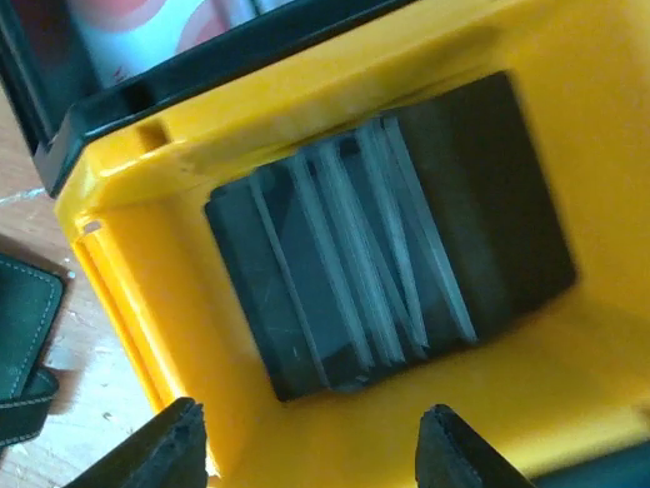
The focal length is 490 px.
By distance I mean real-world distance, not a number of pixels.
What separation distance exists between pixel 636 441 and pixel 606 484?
14 millimetres

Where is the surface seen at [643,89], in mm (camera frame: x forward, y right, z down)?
(123, 79, -38)

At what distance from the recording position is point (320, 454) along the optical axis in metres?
0.16

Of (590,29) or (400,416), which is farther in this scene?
(400,416)

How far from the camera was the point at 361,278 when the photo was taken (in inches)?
7.33

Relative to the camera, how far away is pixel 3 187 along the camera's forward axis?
0.644 feet

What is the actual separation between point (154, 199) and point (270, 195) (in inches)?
1.66

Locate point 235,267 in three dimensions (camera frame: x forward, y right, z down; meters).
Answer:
(0.189, -0.035, 0.009)

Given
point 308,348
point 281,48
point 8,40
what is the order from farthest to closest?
point 308,348
point 8,40
point 281,48

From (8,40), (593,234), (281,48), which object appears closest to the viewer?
(281,48)

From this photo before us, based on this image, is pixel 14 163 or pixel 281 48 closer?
pixel 281 48

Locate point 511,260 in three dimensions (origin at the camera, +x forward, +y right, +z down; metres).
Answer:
(0.184, 0.069, 0.006)

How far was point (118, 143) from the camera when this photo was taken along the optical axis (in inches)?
4.57

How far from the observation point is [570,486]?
0.13 meters

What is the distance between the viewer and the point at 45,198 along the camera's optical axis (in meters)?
0.20

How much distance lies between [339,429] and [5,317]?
5.67 inches

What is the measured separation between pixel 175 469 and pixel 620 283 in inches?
5.89

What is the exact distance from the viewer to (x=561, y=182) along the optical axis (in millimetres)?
174

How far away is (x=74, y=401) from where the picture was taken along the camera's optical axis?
0.21 m

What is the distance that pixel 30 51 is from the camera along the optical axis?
14.2cm

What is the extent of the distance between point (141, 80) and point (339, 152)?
3.20 inches

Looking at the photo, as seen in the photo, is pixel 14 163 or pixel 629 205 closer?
pixel 629 205

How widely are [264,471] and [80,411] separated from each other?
3.91 inches
